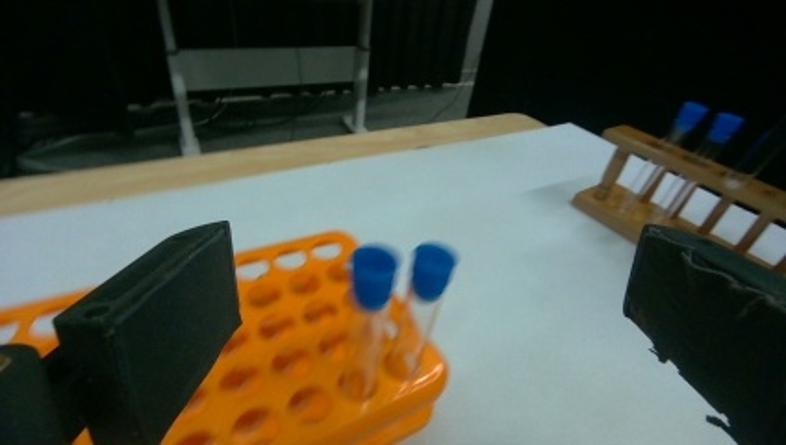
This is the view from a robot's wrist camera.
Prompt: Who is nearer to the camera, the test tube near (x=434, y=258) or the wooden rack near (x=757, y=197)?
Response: test tube

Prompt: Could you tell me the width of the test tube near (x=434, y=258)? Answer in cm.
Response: 1.5

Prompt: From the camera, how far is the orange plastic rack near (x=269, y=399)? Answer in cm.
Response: 16.7

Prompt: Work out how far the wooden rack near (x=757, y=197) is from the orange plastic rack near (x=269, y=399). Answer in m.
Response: 0.356

